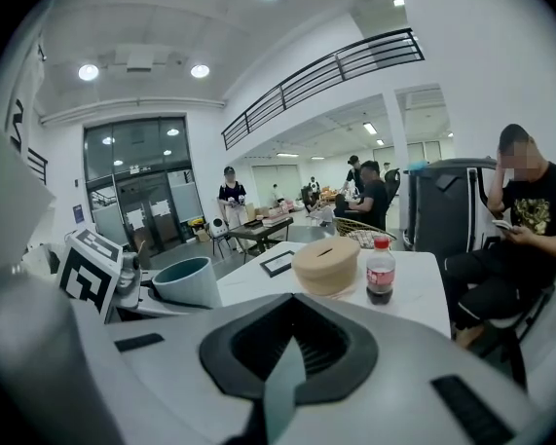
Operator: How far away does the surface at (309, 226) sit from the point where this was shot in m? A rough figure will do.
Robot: 3.7
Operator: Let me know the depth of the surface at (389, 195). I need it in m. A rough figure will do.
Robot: 1.4
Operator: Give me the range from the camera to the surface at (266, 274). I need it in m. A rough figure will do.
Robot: 0.5
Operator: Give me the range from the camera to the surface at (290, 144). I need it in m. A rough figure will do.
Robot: 4.5
